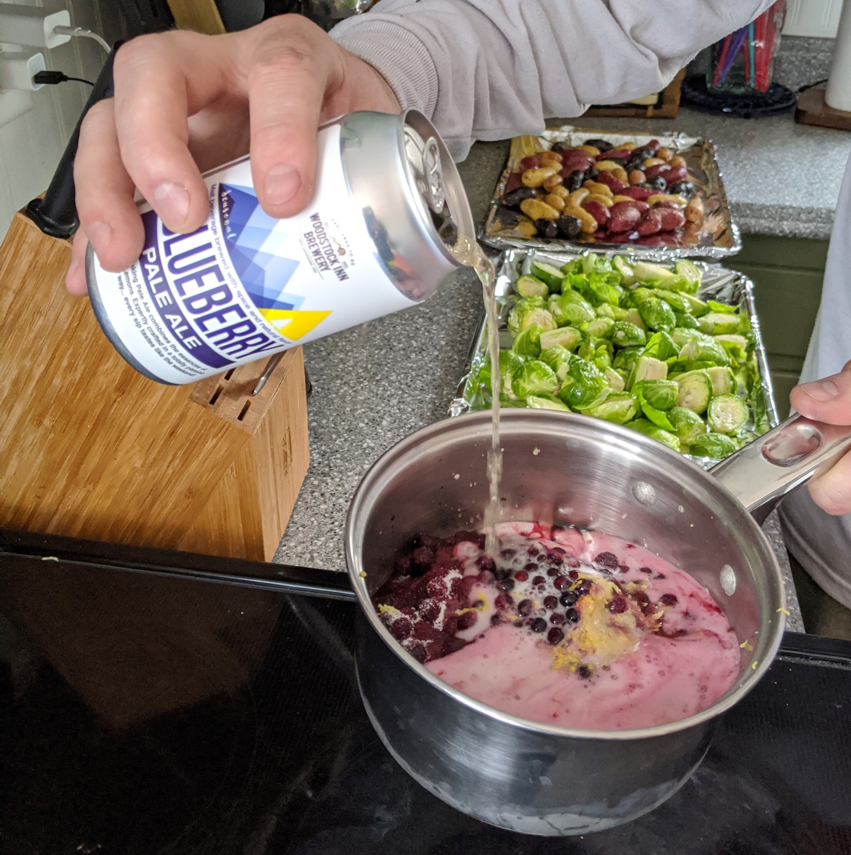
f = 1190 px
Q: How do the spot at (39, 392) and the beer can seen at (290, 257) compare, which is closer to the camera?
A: The beer can seen at (290, 257) is nearer the lens.
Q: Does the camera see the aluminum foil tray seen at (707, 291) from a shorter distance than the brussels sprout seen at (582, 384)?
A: no
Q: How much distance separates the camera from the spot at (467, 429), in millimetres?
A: Around 493 mm.
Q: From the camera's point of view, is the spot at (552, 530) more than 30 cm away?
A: yes
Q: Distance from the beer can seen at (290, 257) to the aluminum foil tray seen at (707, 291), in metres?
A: Somewhere around 0.495 m.
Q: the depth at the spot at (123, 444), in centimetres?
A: Depth: 52.3 cm.
